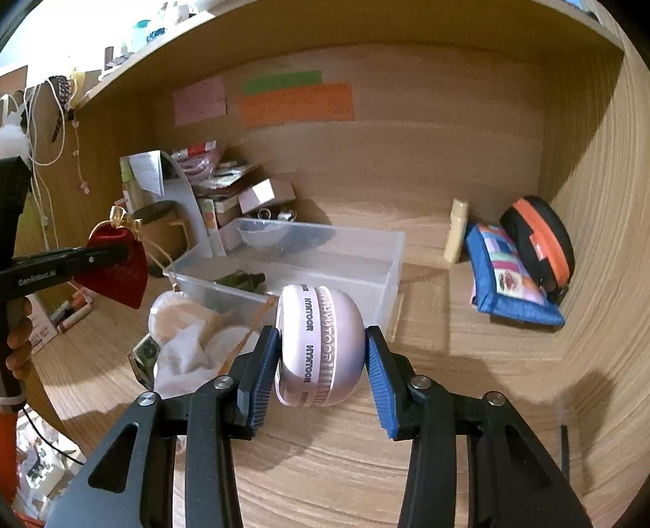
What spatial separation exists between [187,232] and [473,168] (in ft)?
1.532

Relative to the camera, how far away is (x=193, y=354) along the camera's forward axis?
6.73 inches

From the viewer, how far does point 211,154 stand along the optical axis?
38.6cm

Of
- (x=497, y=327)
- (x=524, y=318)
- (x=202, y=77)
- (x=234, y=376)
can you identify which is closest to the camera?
(x=234, y=376)

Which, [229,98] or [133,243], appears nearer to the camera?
[133,243]

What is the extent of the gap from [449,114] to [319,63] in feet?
0.703

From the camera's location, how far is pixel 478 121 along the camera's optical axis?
0.292m

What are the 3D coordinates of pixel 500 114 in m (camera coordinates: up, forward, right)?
(0.226, 0.271, 0.265)

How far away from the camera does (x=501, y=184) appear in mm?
327

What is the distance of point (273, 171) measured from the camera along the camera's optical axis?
0.445 meters

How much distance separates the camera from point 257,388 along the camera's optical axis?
7.5cm

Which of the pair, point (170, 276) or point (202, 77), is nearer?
point (170, 276)

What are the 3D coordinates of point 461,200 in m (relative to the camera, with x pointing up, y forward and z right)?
(0.095, 0.336, 0.203)

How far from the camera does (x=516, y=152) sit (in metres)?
0.290

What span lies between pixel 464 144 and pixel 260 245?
36.1cm

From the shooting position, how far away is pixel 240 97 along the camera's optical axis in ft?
1.248

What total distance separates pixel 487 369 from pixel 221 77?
602 mm

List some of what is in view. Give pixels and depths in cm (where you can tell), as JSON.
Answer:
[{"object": "gold cord", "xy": [248, 327]}, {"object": "dark green bottle", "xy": [240, 280], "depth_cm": 30.4}, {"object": "round pink case", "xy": [319, 345], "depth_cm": 9.6}, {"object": "desk", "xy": [470, 368], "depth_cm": 21.8}]
